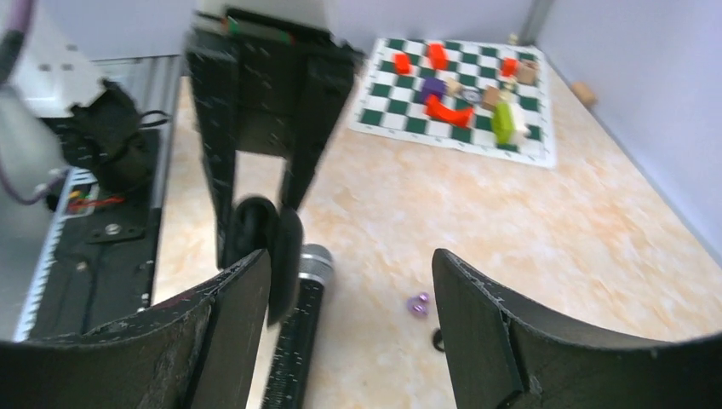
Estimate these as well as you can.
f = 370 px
(1) Guess how far the microphone at (317, 264) is from the lens. Give it in centimeters. Format: JSON
Solution: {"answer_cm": 40.3}
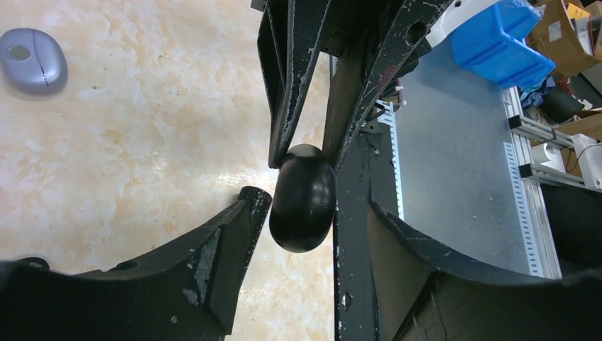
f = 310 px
(2) Guess how far the pale lilac oval case at (32, 56) is from the lens. Give it in centimeters. Format: JSON
Solution: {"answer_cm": 28.4}
